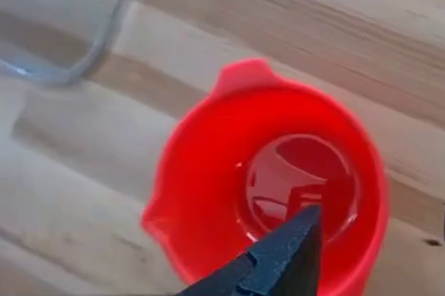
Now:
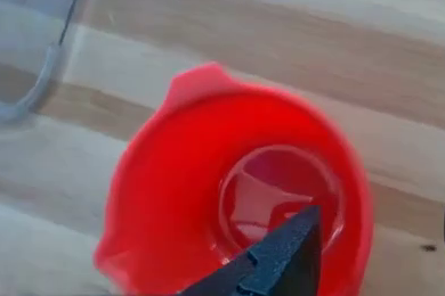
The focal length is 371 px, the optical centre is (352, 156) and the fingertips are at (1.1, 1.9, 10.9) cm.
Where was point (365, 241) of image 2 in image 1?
[379, 230]
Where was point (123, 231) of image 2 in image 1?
[166, 199]
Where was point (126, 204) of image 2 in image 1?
[172, 176]
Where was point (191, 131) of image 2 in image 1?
[231, 115]
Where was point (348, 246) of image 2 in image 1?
[361, 235]
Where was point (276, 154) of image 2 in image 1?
[303, 141]
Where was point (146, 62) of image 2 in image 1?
[191, 42]
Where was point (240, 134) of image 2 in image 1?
[274, 122]
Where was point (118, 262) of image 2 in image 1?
[160, 225]
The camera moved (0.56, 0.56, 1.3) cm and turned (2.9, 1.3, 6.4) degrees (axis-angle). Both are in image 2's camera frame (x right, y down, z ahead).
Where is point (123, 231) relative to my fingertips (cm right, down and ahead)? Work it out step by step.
Same point in image 1: (166, 199)
Lens distortion: small
Without the rotation = (166, 199) rotated by (-2.9, -1.3, -6.4) degrees = (161, 240)
Disparity in x = 161 - 123 = 38 px
Pixels from centre = 161 - 352 = -191 px
Depth = (focal length * move right - pixels from centre * move ahead) / disparity = (371 * 0.56 - (-191) * 1.3) / 38 = (207.76 - (-248.3)) / 38 = 456.06 / 38 = 12.0 cm
Right of the camera = (x - centre x) * depth / focal length = (123 - 352) * 12.0 / 371 = -7.4 cm
Down from the camera = (y - centre y) * depth / focal length = (231 - 156) * 12.0 / 371 = 2.4 cm
Offset = (right, down, depth) - fingertips = (-7.4, 2.4, 12.0) - (1.1, 1.9, 10.9) = (-8.5, 0.5, 1.1) cm
Between the fingers? no
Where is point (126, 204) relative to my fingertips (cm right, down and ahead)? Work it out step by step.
Same point in image 1: (172, 176)
Lens distortion: small
Without the rotation = (172, 176) rotated by (-2.9, -1.3, -6.4) degrees = (165, 216)
Disparity in x = 165 - 126 = 39 px
Pixels from centre = 165 - 352 = -187 px
Depth = (focal length * move right - pixels from centre * move ahead) / disparity = (371 * 0.56 - (-187) * 1.3) / 39 = (207.76 - (-243.1)) / 39 = 450.86 / 39 = 11.6 cm
Right of the camera = (x - centre x) * depth / focal length = (126 - 352) * 11.6 / 371 = -7.1 cm
Down from the camera = (y - centre y) * depth / focal length = (204 - 156) * 11.6 / 371 = 1.5 cm
Offset = (right, down, depth) - fingertips = (-7.1, 1.5, 11.6) - (1.1, 1.9, 10.9) = (-8.2, -0.4, 0.7) cm
Between the fingers? no
